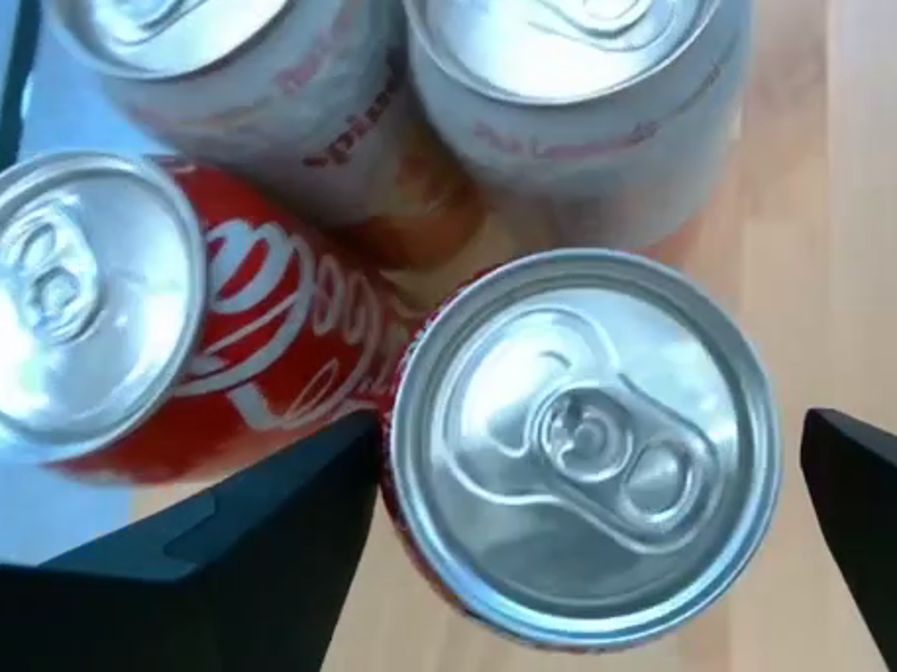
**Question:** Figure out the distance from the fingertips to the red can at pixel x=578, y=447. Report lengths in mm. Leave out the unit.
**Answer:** 16

